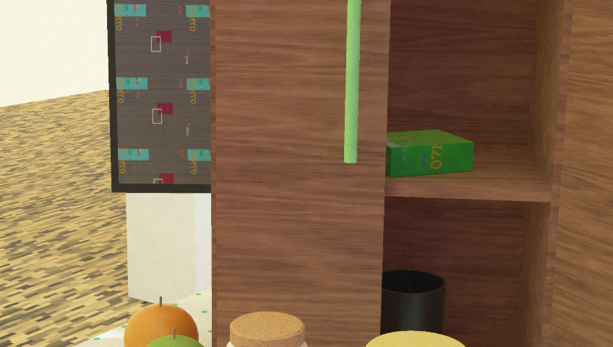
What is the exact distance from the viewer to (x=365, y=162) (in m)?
0.92

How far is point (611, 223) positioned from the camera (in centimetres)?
87.2

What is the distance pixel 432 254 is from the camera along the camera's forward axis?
1.14 metres

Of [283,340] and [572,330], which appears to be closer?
[283,340]

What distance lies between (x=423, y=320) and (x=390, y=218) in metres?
0.14

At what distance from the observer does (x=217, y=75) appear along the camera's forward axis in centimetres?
91.2

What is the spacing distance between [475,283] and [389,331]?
0.496 feet

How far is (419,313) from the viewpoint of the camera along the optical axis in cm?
102.9

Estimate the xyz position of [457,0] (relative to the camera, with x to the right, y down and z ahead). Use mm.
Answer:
(155, -177, 1079)

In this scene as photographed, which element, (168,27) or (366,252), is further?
(168,27)

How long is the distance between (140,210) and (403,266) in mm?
2075

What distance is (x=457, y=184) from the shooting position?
3.049 ft

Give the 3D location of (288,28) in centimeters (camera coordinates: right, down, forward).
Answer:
(-1.5, -12.3, 89.7)

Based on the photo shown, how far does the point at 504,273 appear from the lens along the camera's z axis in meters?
1.14

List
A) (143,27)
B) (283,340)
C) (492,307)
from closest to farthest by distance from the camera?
(283,340), (492,307), (143,27)

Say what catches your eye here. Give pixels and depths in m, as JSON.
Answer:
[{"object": "mug", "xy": [413, 304], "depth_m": 1.026}]

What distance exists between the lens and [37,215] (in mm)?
4138

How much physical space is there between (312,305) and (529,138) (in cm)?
31.0
